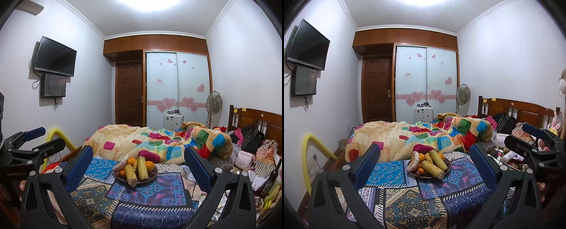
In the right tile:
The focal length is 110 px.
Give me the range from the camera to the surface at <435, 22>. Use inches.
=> 69.1
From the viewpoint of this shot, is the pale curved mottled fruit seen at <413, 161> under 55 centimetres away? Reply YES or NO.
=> YES
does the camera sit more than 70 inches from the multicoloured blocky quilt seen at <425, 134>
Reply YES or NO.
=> NO
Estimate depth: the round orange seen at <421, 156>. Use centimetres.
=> 46.7
